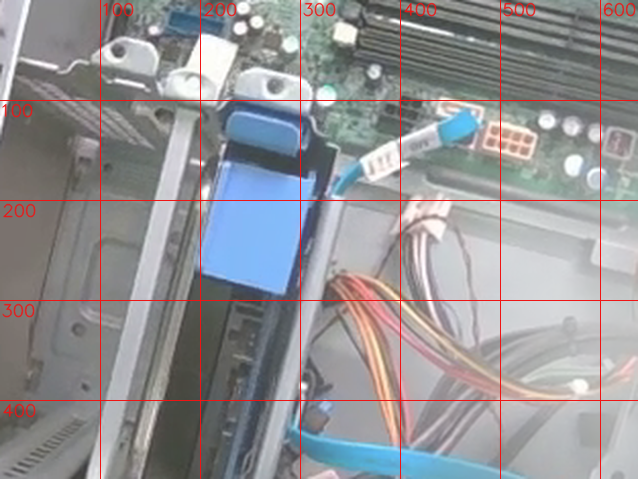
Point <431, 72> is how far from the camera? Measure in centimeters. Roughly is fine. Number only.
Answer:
32
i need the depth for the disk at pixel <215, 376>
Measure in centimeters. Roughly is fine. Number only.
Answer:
19
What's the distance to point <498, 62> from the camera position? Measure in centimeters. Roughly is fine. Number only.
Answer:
32
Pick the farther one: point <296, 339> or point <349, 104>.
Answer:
point <349, 104>
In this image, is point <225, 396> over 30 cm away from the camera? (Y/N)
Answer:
N
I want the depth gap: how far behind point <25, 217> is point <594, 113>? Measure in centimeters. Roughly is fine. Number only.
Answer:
5
